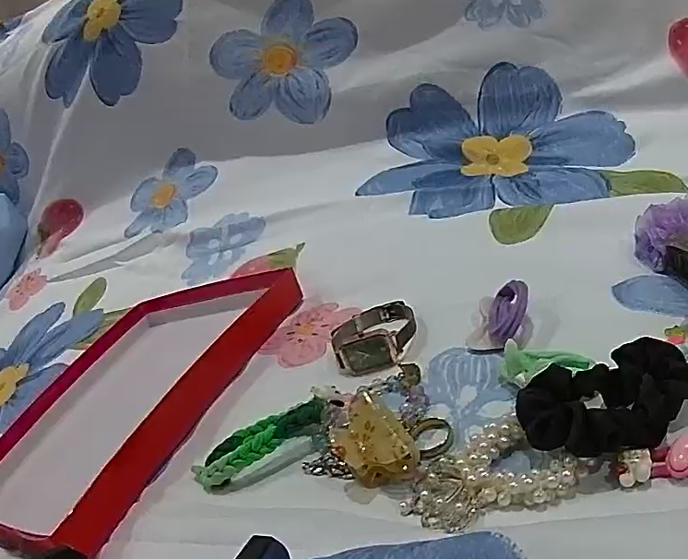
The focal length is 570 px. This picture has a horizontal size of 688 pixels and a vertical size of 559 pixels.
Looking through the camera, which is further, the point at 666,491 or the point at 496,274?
the point at 496,274

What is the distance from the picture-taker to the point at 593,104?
57.2 cm

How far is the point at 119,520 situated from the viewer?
11.19 inches

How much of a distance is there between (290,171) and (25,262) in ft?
1.639

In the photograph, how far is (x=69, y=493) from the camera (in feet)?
1.120

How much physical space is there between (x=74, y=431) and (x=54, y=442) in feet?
0.076

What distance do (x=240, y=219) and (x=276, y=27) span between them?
0.242 meters

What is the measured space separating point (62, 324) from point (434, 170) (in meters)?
0.466

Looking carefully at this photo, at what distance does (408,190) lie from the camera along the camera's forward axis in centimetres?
57.5

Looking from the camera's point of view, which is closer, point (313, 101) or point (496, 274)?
point (496, 274)

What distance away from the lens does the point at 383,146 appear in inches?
25.74

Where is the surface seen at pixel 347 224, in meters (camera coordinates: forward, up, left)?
(0.529, 0.051, -0.002)

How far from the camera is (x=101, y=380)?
1.596ft

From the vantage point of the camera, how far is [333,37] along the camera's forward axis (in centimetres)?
65.0

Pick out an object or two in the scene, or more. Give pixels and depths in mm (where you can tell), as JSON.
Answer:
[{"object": "floral bedsheet", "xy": [664, 59], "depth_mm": 532}, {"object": "black scrunchie", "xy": [604, 405], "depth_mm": 219}, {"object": "pearl bracelet", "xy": [526, 469]}]

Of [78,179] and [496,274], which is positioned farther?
[78,179]

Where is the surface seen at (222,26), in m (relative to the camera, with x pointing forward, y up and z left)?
(0.667, 0.323, 0.169)

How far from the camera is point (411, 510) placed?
232mm
